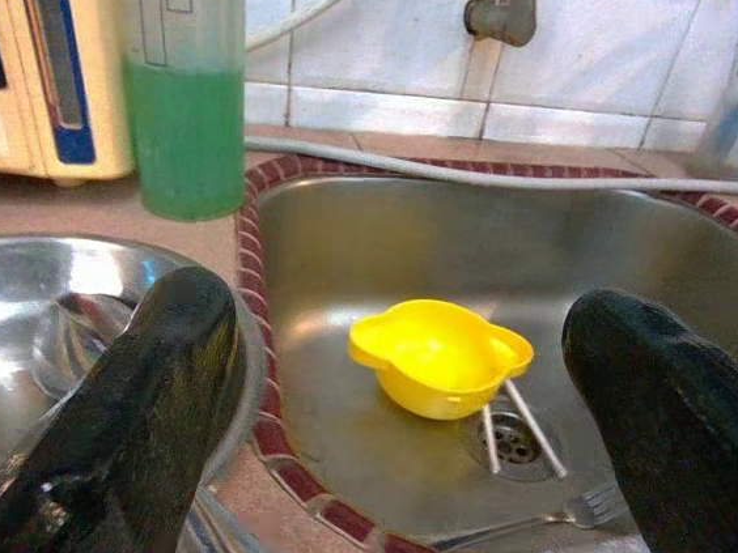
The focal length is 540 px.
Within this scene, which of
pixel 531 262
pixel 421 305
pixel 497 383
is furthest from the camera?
pixel 531 262

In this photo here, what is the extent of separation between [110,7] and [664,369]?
0.279 m

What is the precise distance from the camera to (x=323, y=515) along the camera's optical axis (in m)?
0.158

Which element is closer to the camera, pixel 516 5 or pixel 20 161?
pixel 20 161

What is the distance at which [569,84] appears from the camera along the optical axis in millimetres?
525

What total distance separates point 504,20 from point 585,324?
1.251 feet

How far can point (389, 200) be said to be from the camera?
0.433m

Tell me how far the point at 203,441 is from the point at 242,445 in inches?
3.74

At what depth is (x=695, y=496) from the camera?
0.067 meters

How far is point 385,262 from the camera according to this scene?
0.460 m

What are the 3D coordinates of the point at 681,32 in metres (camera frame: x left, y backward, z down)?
(-0.314, -0.525, -0.247)

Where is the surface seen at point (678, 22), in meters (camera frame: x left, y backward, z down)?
(-0.309, -0.520, -0.253)

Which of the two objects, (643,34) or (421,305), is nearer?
(421,305)

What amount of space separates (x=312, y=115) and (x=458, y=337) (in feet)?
0.785

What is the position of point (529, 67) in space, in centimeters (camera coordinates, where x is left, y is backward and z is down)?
(-15.5, -50.5, -20.2)

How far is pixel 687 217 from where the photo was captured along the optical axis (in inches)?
18.70

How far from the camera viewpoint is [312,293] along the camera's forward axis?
0.432m

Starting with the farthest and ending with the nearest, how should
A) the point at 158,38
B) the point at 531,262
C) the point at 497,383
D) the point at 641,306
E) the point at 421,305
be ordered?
the point at 531,262 → the point at 421,305 → the point at 497,383 → the point at 158,38 → the point at 641,306

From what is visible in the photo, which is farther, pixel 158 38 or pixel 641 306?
pixel 158 38

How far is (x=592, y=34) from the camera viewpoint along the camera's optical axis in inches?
19.81

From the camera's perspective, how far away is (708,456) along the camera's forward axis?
6.5cm

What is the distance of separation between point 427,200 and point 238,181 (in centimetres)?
17.8

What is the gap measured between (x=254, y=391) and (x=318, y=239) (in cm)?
25.6
